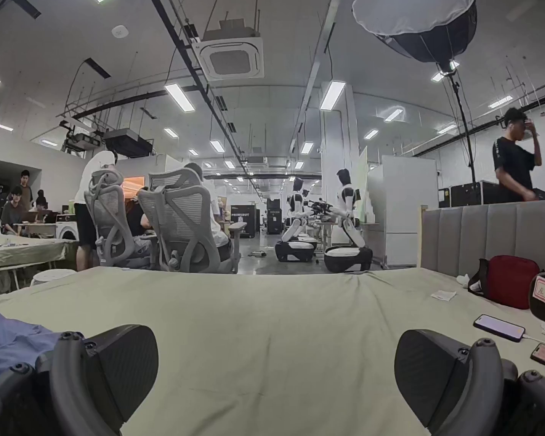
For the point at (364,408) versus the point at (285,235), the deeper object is the point at (285,235).
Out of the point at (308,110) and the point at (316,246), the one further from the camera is the point at (308,110).
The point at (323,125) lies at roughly 5.89 m from the camera.
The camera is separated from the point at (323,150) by 5.90 m.
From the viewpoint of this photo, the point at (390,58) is 3.99 m away.
